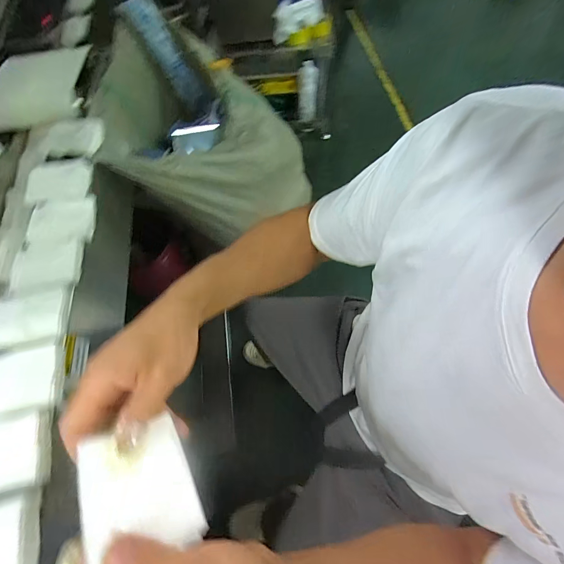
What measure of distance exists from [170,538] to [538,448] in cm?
26.4

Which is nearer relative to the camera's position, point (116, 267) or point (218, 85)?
point (116, 267)

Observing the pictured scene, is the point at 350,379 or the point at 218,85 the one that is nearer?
the point at 350,379

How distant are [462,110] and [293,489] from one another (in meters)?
1.256

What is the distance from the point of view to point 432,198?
268 mm

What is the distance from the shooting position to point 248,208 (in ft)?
3.154

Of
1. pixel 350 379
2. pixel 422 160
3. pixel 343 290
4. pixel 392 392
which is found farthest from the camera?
pixel 343 290

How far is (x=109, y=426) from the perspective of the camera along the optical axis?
0.856 feet

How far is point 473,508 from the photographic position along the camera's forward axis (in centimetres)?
29.0

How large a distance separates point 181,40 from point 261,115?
0.318 meters

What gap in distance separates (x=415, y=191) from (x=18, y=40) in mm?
980

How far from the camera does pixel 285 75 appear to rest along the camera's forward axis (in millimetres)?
1858

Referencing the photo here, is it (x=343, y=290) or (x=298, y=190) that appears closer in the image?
(x=343, y=290)

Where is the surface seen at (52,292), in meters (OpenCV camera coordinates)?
(-0.327, 0.015, 0.462)

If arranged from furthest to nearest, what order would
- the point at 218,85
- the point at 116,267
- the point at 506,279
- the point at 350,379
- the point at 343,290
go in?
the point at 218,85 → the point at 116,267 → the point at 343,290 → the point at 350,379 → the point at 506,279

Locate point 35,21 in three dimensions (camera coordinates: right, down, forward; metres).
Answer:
(-0.563, -0.596, 0.741)

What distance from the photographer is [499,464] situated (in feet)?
0.772

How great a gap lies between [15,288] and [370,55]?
6.683 feet

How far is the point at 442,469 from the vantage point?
31.4 centimetres

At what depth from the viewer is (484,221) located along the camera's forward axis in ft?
0.770

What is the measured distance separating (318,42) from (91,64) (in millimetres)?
1111

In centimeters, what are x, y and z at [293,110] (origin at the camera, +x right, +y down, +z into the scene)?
(6.1, -94.1, 177.0)

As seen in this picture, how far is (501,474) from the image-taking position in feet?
0.774
